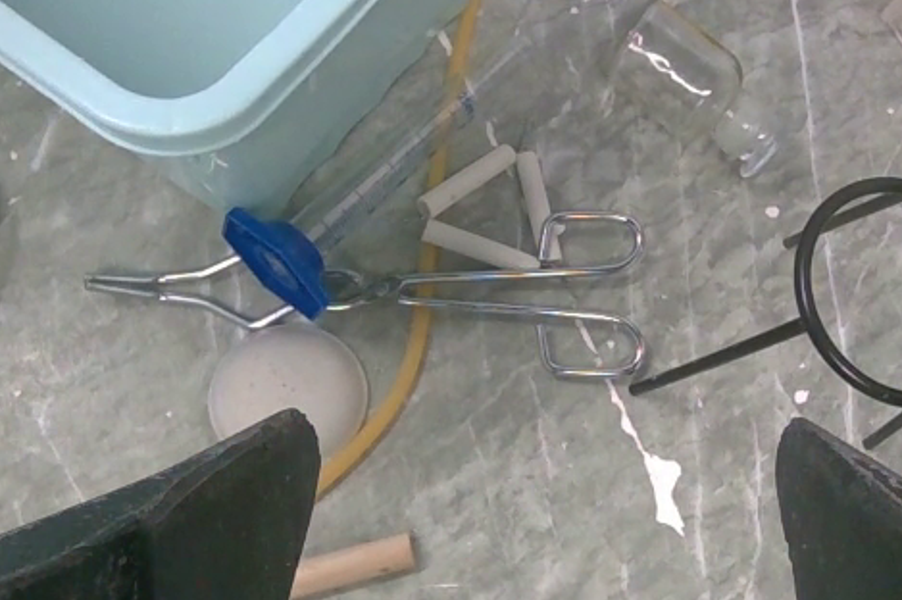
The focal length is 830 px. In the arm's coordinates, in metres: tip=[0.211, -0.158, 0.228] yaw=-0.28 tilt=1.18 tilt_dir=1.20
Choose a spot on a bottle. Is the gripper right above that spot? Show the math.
Bottle: at (679, 75)
Spot straight below the gripper: (458, 511)
Offset right in the image ≈ 0.094 m
Offset up in the image ≈ 0.207 m
Image right, in the arm's axes = (cos(yaw), sin(yaw)) = (cos(-0.28), sin(-0.28)) = (0.961, -0.276)
Image up, in the arm's axes = (-sin(yaw), cos(yaw)) = (0.276, 0.961)
Move = offset right * image right + offset up * image up = 0.094 * (0.961, -0.276) + 0.207 * (0.276, 0.961) = (0.147, 0.173) m
Target = tip + move = (0.211, -0.158) + (0.147, 0.173) = (0.358, 0.015) m
Length of the move = sqrt(0.147^2 + 0.173^2) = 0.227 m
Lined up (within 0.02 m)? 0.227 >= 0.02, so no
